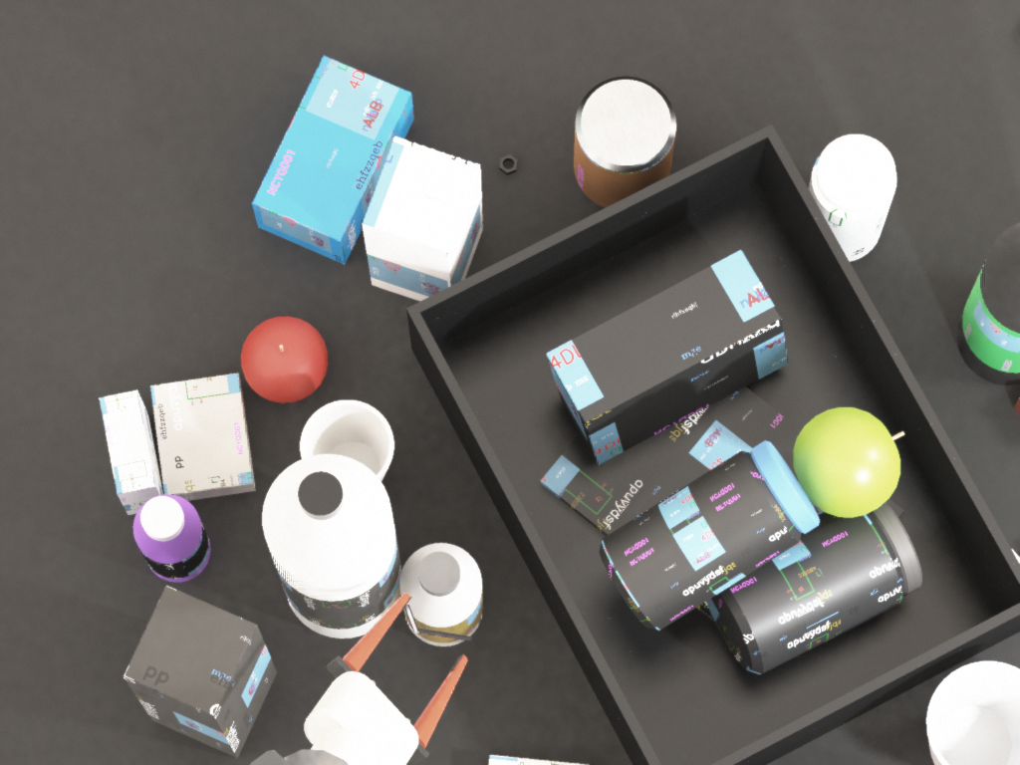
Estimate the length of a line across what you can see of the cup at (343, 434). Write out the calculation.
True size ~ 6.6 cm
Opposite edges: (307, 423), (393, 449)
Size in pixels = sqrt((393 - 307)**2 + (449 - 423)**2) = 90 px
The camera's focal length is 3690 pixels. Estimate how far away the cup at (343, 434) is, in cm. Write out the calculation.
Depth = focal length * true size / size in pixels = 3690 * 6.6 / 90 = 270.6 cm
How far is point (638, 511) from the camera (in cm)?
273.7
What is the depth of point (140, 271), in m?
2.796
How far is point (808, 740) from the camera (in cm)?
269.3
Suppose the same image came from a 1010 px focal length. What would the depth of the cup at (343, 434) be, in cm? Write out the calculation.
Depth = focal length * true size / size in pixels = 1010 * 6.6 / 90 = 74.1 cm
